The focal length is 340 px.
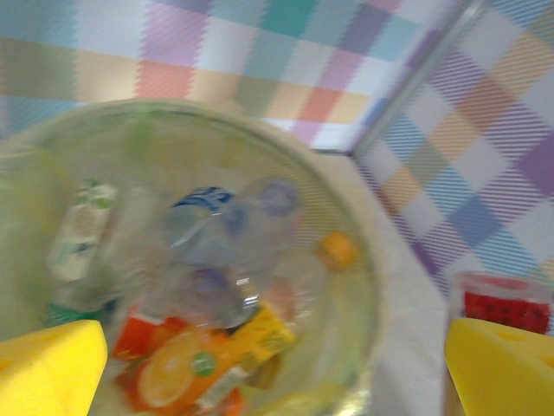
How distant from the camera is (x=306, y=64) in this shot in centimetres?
65.7

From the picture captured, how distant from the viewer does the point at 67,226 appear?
0.26m

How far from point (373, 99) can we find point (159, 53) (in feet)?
1.70

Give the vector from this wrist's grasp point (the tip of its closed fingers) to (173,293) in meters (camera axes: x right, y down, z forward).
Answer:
(-0.053, 0.009, 0.086)

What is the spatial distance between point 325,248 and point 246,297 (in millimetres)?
111

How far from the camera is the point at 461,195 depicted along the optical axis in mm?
745

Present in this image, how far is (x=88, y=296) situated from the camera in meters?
0.27

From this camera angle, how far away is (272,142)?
323mm

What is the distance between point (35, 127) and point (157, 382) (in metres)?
0.18

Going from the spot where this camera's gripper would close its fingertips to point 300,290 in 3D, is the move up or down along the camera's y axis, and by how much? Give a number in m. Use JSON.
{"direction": "down", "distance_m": 0.025}

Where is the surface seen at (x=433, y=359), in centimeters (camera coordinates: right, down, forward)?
(28.7, 26.7, 59.9)

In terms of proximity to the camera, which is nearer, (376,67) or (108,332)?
(108,332)

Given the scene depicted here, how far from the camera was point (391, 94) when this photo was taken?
83.2cm

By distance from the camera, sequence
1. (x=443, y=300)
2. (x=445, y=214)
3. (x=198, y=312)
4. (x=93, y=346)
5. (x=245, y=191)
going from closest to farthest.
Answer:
(x=93, y=346) < (x=198, y=312) < (x=245, y=191) < (x=443, y=300) < (x=445, y=214)

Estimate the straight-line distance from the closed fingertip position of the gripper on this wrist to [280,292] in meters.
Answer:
0.15

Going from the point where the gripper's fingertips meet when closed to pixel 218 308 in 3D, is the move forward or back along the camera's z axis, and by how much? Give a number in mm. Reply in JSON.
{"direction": "forward", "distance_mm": 86}

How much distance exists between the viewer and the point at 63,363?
0.08 meters

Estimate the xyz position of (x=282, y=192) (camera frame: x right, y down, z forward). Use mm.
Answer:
(10, -15, 314)

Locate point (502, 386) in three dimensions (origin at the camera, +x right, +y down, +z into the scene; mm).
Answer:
(49, 38, 72)

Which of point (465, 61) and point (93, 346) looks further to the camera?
point (465, 61)

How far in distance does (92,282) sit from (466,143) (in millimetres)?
755

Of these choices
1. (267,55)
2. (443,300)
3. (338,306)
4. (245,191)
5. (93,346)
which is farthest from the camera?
(443,300)

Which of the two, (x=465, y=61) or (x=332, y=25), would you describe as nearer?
(x=332, y=25)

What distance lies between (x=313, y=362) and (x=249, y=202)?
0.460 feet

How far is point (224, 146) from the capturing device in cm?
33.0

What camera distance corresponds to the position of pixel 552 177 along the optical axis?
609mm

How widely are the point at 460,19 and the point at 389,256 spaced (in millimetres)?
513
